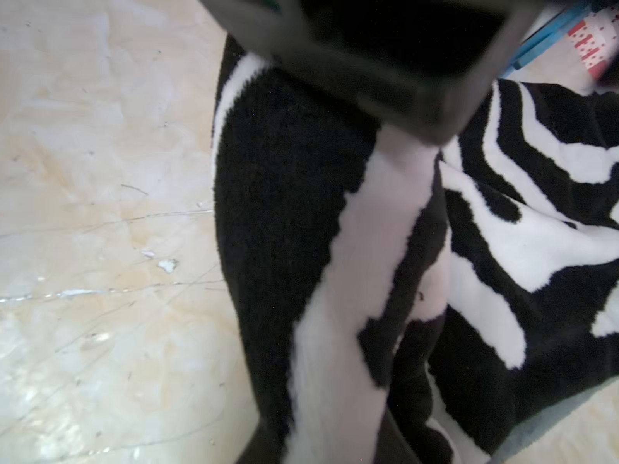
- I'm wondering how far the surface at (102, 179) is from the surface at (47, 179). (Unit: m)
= 0.019
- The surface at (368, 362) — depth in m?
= 0.054
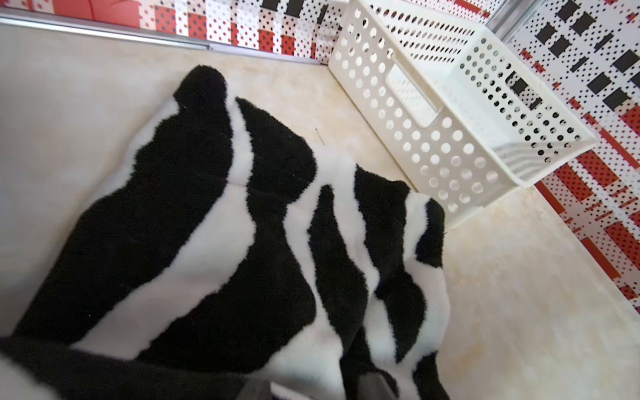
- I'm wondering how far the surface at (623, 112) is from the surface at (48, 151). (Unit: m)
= 0.658
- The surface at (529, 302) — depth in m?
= 0.309
